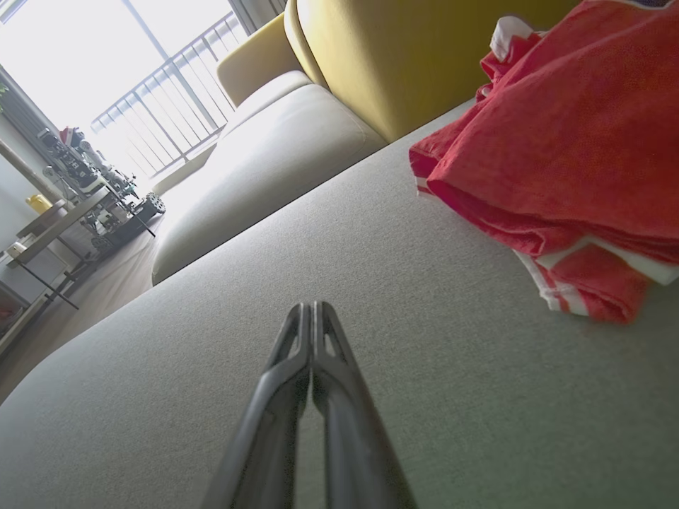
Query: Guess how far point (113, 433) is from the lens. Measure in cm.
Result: 25.7 cm, roughly.
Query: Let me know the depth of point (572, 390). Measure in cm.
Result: The depth is 15.0 cm.
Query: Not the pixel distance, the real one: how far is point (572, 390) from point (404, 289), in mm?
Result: Straight line: 103 mm.
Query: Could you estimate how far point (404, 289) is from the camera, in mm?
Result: I'd estimate 229 mm.
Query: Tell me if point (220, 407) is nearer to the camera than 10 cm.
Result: nope
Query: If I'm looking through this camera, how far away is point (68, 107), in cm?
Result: 343.5 cm or so.
